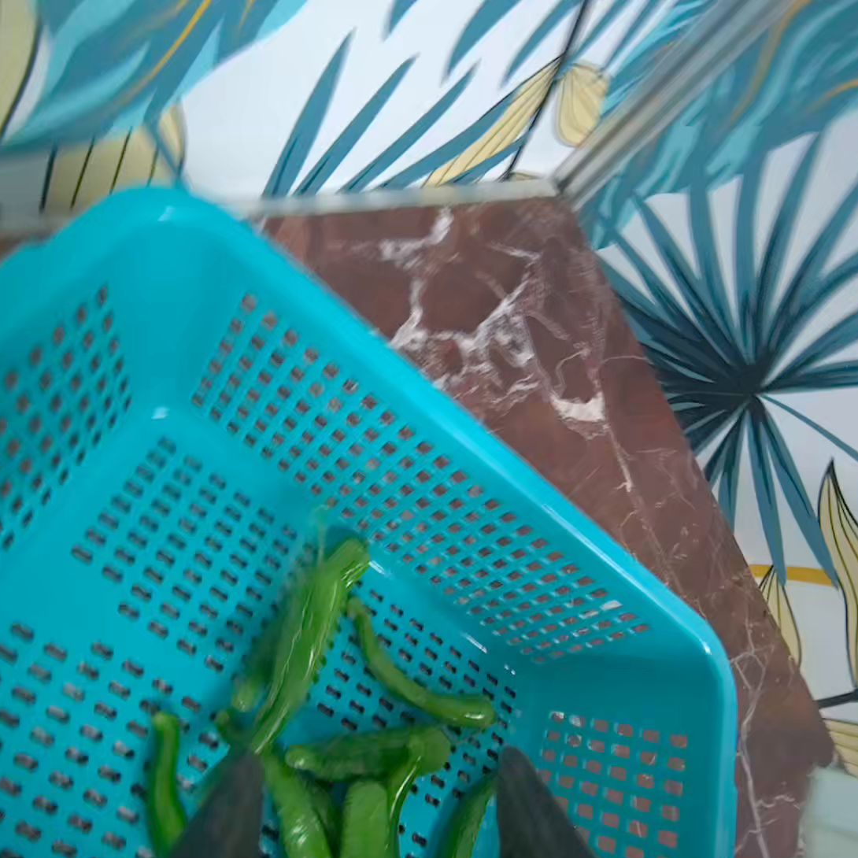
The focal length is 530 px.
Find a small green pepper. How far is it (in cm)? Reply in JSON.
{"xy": [375, 752], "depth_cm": 26.1}
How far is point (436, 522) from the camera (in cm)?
27.5
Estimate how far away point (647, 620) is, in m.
0.27
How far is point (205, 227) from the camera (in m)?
0.20
